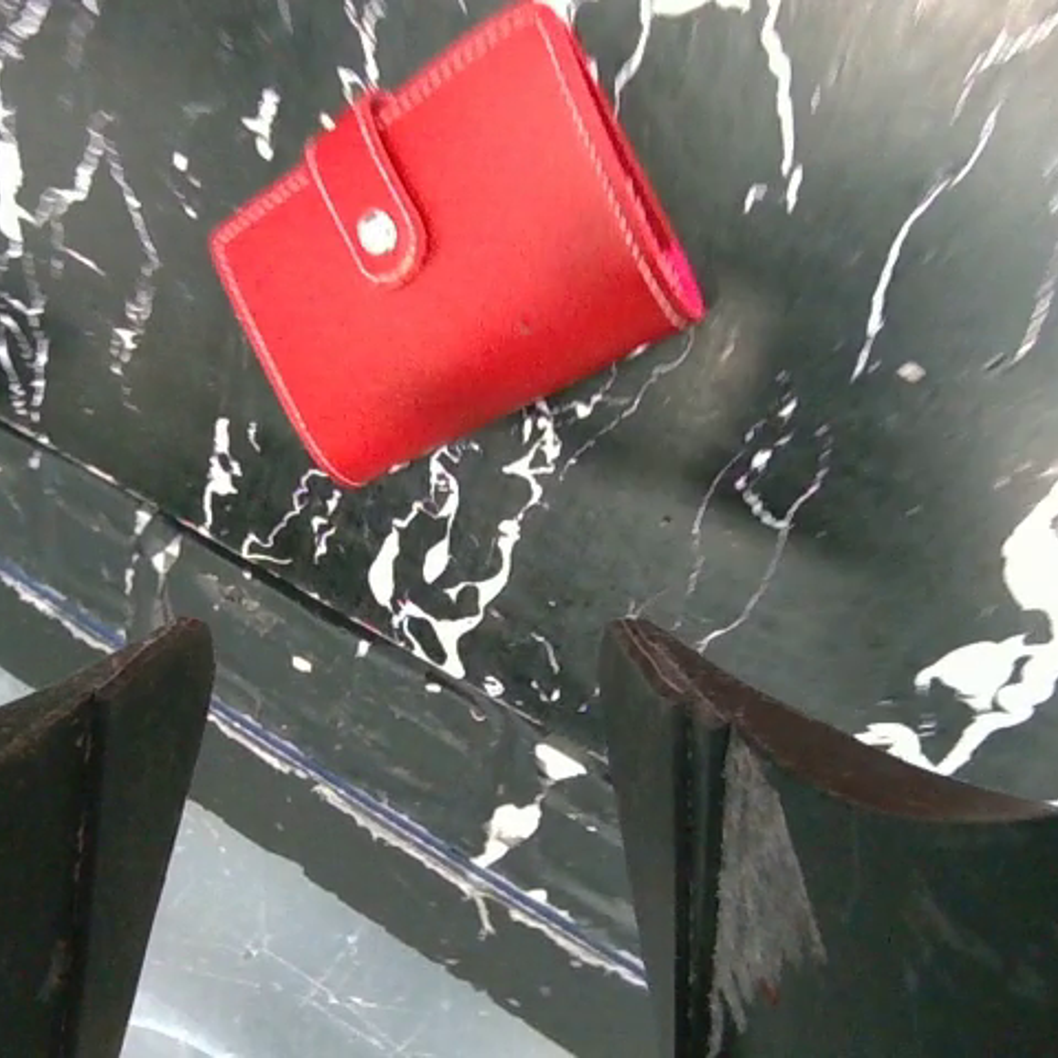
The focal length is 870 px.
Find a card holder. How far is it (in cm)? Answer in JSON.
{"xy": [450, 243], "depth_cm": 19.0}
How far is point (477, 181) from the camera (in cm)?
18.3
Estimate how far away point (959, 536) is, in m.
0.19
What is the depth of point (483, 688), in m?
0.27
